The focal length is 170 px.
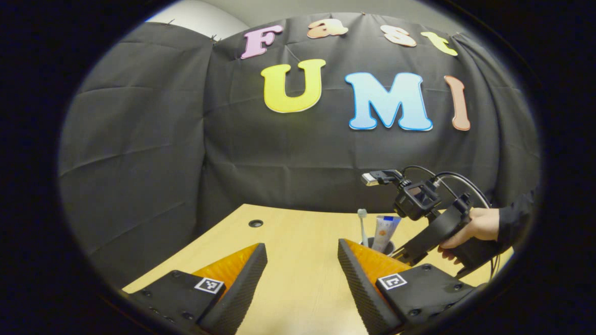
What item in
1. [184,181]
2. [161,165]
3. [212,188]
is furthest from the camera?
[212,188]

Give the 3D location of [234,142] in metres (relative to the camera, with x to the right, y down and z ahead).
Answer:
(-0.440, -0.194, 1.049)

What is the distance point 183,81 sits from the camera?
33.69 inches

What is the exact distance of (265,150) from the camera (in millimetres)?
981

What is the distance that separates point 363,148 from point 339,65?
0.627 metres

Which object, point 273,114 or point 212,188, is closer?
point 273,114

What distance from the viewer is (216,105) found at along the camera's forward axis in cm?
107.3

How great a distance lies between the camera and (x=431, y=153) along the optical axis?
2.152 ft

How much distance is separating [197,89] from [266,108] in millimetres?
700

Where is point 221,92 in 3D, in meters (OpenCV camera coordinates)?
(-0.610, -0.683, 1.052)

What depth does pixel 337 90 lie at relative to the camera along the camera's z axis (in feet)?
2.699

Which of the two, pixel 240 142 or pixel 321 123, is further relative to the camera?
pixel 240 142

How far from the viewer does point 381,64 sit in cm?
70.8

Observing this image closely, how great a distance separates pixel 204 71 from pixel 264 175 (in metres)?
1.204

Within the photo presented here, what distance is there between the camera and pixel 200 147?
3.583 feet

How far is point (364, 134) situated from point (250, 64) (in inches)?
41.04

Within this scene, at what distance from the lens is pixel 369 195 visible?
80.9cm

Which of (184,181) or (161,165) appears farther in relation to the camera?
(184,181)

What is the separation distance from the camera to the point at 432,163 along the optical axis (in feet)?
2.162

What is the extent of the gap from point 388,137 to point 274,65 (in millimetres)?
930

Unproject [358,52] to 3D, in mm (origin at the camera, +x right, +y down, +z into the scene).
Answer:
(397, -871, 747)

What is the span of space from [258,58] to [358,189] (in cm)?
128.7

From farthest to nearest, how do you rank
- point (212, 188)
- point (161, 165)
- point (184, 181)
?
1. point (212, 188)
2. point (184, 181)
3. point (161, 165)
